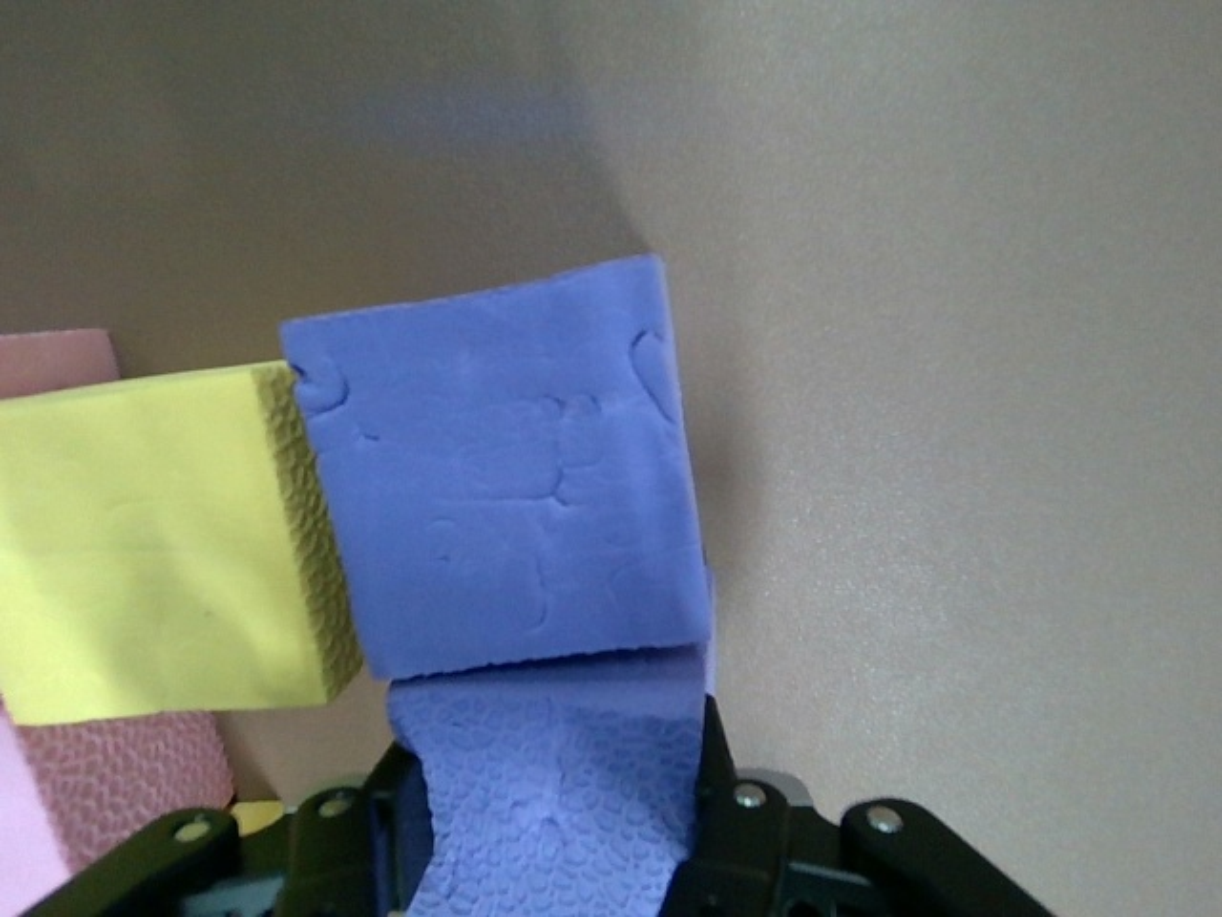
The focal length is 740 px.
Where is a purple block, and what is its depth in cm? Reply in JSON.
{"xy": [547, 812], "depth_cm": 12.4}
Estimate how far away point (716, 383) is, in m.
0.170
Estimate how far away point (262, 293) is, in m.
0.174
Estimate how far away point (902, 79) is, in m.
0.154
